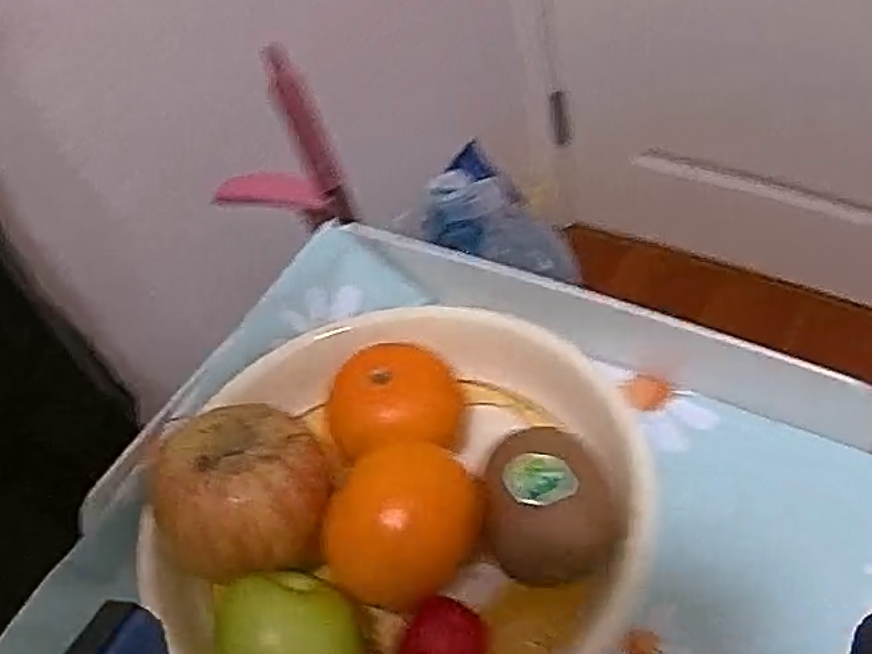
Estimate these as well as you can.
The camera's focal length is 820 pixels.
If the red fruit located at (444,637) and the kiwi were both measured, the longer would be the kiwi.
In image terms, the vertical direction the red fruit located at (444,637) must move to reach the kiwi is up.
